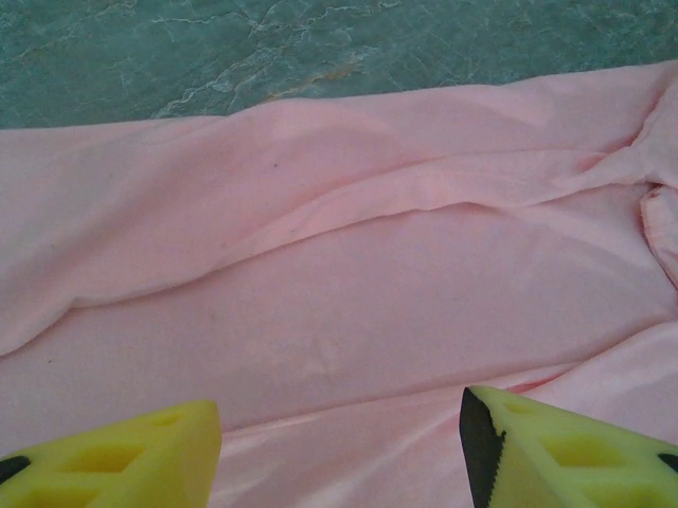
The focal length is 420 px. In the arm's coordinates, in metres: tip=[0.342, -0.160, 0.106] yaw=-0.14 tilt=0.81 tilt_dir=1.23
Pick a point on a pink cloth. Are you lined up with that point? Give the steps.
Pink cloth: pixel (314, 265)
Where the gripper would land if it went straight down: (298, 405)
Offset right in the image ≈ 0.005 m
Offset up in the image ≈ 0.063 m
Image right, in the arm's axes = (cos(yaw), sin(yaw)) = (cos(-0.14), sin(-0.14)) = (0.990, -0.140)
Image up, in the arm's axes = (-sin(yaw), cos(yaw)) = (0.140, 0.990)
Move = offset right × image right + offset up × image up = 0.005 × (0.990, -0.140) + 0.063 × (0.140, 0.990) = (0.014, 0.062) m
Goal = tip + move = (0.342, -0.160) + (0.014, 0.062) = (0.356, -0.098) m
Distance to move = √(0.014² + 0.062²) = 0.064 m
Lined up (within 0.02 m)? 0.064 ≥ 0.02, so no
